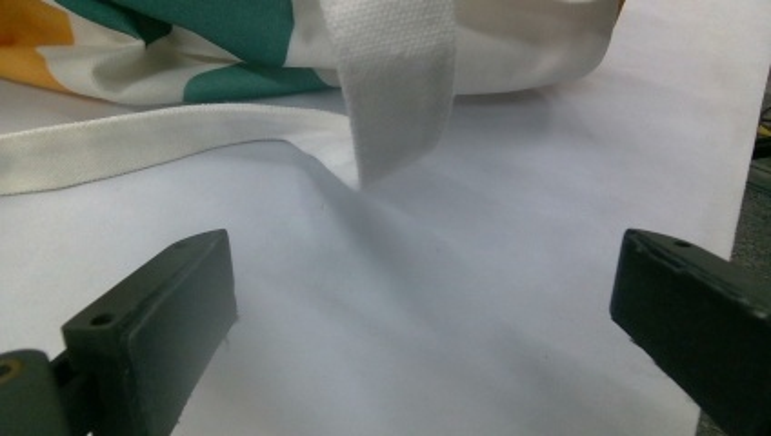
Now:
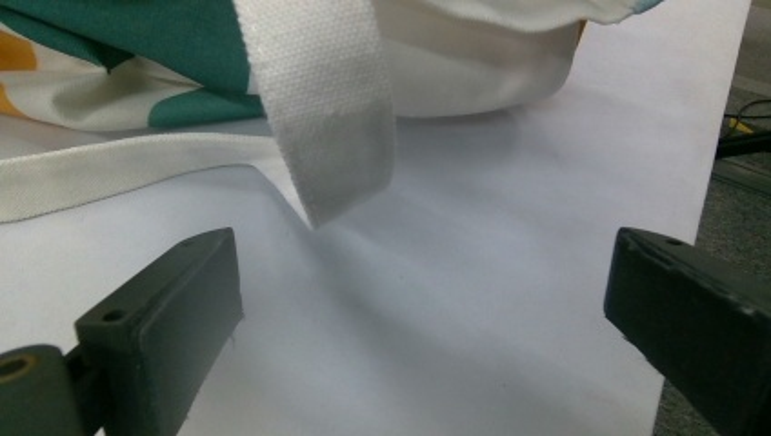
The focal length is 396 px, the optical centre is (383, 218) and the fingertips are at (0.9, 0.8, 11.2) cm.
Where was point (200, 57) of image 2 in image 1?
[241, 26]
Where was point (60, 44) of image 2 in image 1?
[102, 17]
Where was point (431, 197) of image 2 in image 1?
[466, 173]
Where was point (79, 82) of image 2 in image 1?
[118, 55]
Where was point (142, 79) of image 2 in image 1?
[177, 56]
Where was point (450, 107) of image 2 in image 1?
[487, 83]
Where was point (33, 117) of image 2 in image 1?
[73, 90]
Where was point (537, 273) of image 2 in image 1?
[571, 251]
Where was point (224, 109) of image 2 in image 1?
[258, 85]
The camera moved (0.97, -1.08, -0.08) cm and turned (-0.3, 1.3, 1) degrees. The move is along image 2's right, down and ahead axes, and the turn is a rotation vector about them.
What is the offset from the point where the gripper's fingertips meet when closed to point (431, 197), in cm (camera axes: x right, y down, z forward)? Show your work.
Same point in image 1: (466, 173)
Lens distortion: small
Without the rotation = (466, 173) rotated by (0.3, -1.3, -1) degrees = (456, 170)
Parallax in y = 170 − 197 = -27 px
Pixels from centre = 170 − 218 = -48 px
Depth = (focal length × move down − pixels from centre × move ahead) / parallax = (396 × (-1.08) − (-48) × (-0.08)) / (-27) = (-427.68 − 3.84) / (-27) = -431.52 / (-27) = 16.0 cm
Right of the camera = (x − centre x) × depth / focal length = (431 − 383) × 16.0 / 396 = 1.9 cm
Down from the camera = (y − centre y) × depth / focal length = (197 − 218) × 16.0 / 396 = -0.8 cm
From the fingertips = (right, down, depth) − fingertips = (1.9, -0.8, 16.0) − (0.9, 0.8, 11.2) = (1.0, -1.6, 4.8) cm
If I closed now, would that point be between the fingertips? no
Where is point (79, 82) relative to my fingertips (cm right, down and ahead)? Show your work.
Same point in image 1: (118, 55)
Lens distortion: small
Without the rotation = (118, 55) rotated by (0.3, -1.3, -1) degrees = (101, 55)
Parallax in y = 55 − 82 = -27 px
Pixels from centre = 55 − 218 = -163 px
Depth = (focal length × move down − pixels from centre × move ahead) / parallax = (396 × (-1.08) − (-163) × (-0.08)) / (-27) = (-427.68 − 13.04) / (-27) = -440.72 / (-27) = 16.3 cm
Right of the camera ≈ -12.7 cm
Down from the camera ≈ -5.7 cm
From the fingertips = (right, down, depth) − fingertips = (-12.7, -5.7, 16.3) − (0.9, 0.8, 11.2) = (-13.6, -6.5, 5.1) cm
If I closed now, would that point be between the fingertips? no
